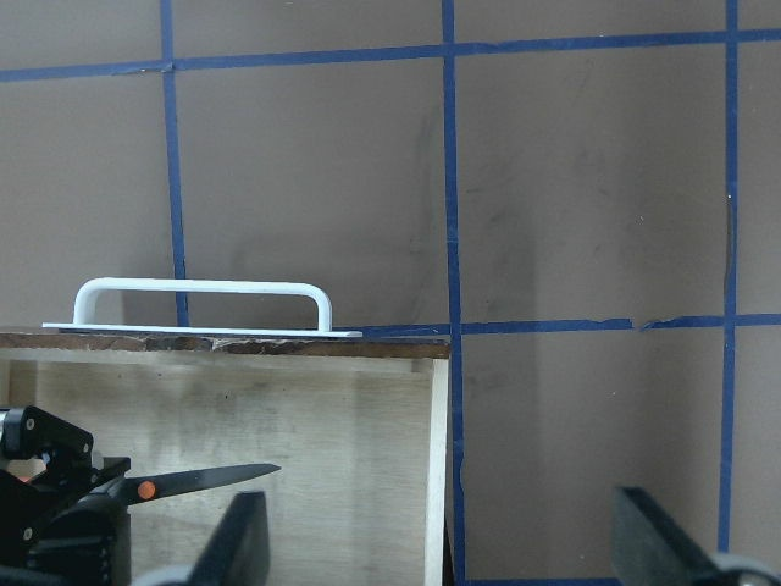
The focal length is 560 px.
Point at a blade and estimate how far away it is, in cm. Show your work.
Location: (142, 488)
Edge pixels: (110, 493), (266, 474)
Size in the image = √((266 − 110)² + (493 − 474)²) = 157 px
Physical size ≈ 9.8 cm
Distance = focal length × physical size ÷ size in the image = 560 × 9.8 ÷ 157 = 35.0 cm
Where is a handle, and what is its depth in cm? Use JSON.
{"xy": [93, 287], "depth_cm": 35.1}
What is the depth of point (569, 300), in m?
0.49
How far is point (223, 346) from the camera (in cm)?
31.8
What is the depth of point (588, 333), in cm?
49.4
